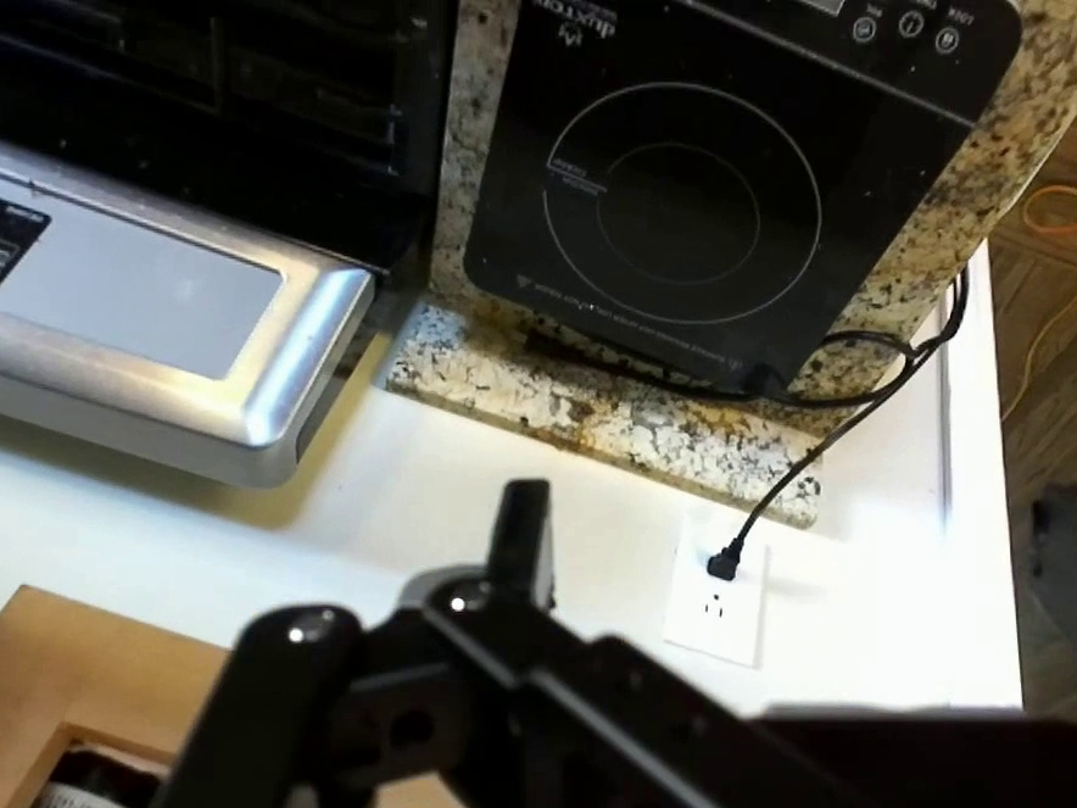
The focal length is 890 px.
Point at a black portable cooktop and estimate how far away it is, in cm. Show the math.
Pixel: (729, 132)
Edges: (480, 195), (924, 195)
Apparent span = 924 - 480 = 444 px
Real span ~ 31.9 cm
Distance from the camera = focal length * real span / apparent span = 890 * 31.9 / 444 = 63.9 cm
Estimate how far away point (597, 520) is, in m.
0.785
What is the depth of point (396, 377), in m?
0.807
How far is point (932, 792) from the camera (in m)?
0.085
